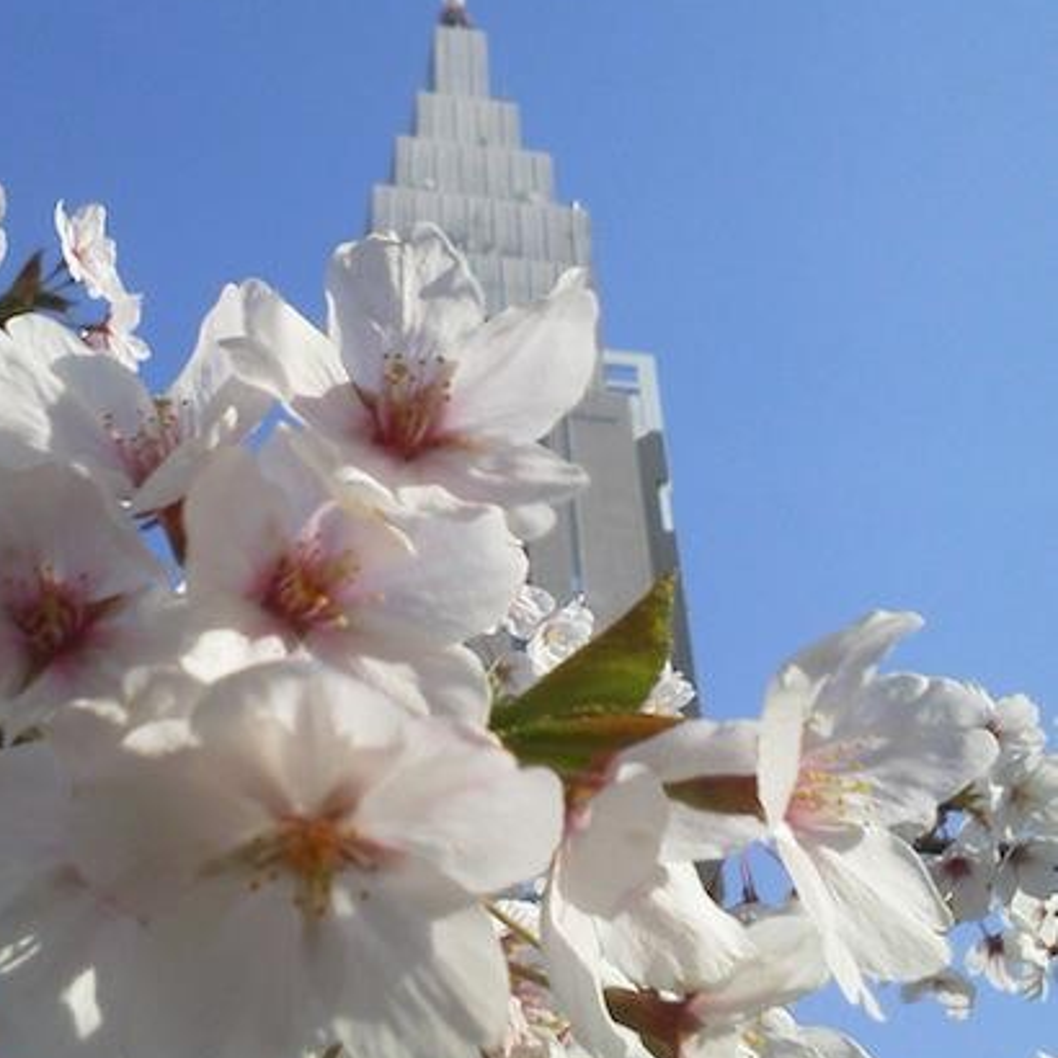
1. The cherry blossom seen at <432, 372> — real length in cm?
approx. 3.4cm
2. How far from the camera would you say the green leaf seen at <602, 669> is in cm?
approx. 23.0cm
